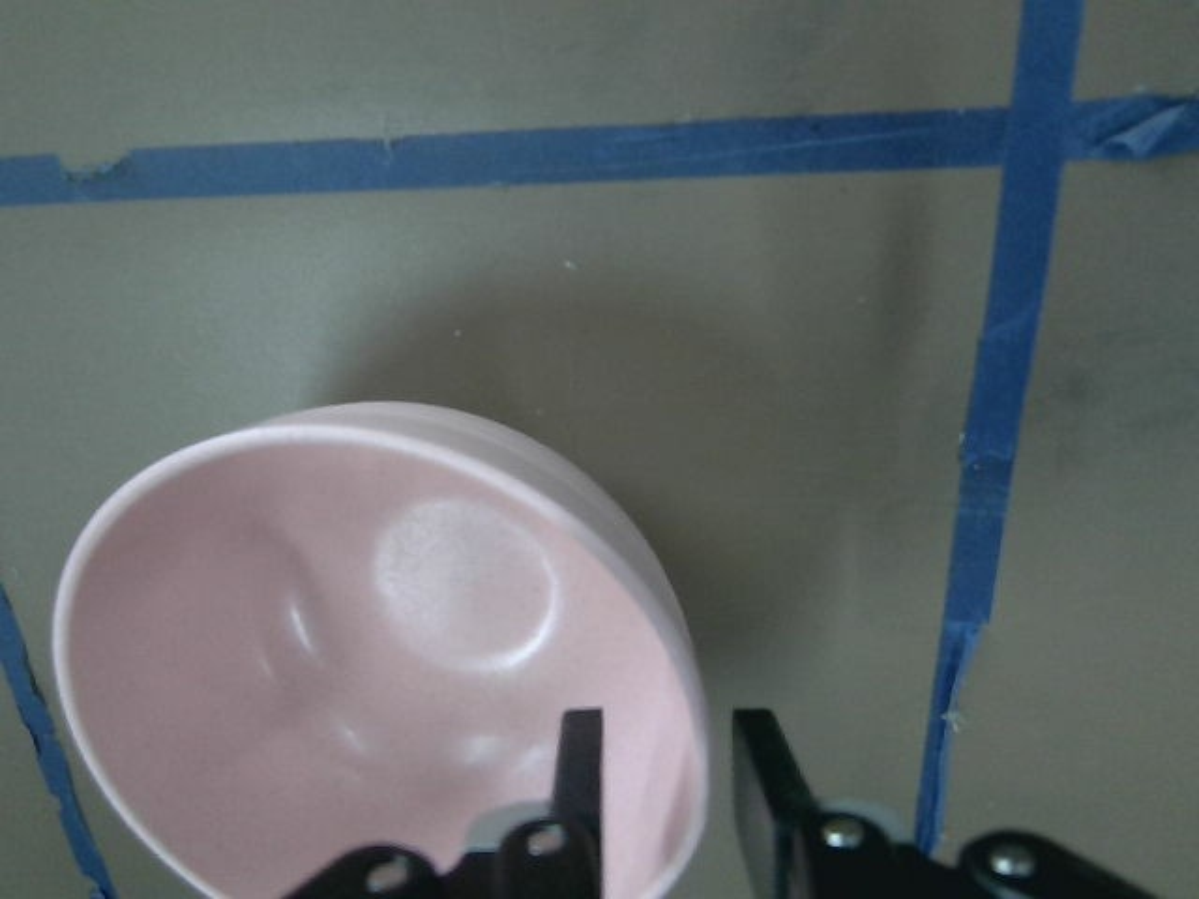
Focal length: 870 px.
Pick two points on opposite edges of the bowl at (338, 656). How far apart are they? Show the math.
Real span ≈ 11.3 cm
Edges: (51, 650), (692, 650)
Span in pixels = 692 − 51 = 641 px
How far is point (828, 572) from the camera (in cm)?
19.1
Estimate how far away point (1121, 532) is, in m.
0.178
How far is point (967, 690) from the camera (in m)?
0.198
